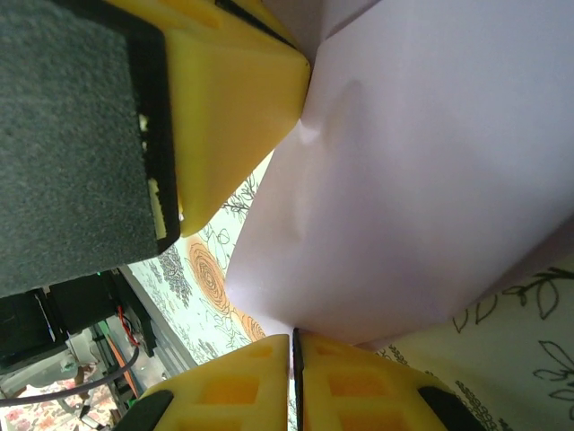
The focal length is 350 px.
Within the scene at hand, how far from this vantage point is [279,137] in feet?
0.248

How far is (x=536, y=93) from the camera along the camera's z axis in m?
0.047

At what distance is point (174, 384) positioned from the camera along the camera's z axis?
64 millimetres

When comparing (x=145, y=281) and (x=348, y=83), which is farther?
(x=145, y=281)

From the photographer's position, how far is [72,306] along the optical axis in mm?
372

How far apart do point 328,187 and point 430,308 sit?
0.033 meters

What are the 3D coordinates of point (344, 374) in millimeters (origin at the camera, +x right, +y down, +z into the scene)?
(11, 32, 71)

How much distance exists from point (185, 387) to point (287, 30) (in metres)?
0.075

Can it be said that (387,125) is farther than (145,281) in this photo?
No

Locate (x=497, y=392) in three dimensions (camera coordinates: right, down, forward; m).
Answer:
(0.040, 0.035, 0.067)

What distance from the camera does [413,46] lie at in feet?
0.188

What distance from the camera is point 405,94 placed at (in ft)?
0.197

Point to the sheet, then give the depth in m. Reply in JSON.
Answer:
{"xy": [421, 180], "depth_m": 0.063}

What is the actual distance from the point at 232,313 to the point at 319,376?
4.09 inches

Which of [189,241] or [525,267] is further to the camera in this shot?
[189,241]

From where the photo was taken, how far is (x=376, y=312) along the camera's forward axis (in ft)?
0.266

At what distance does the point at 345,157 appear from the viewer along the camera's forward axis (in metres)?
0.071
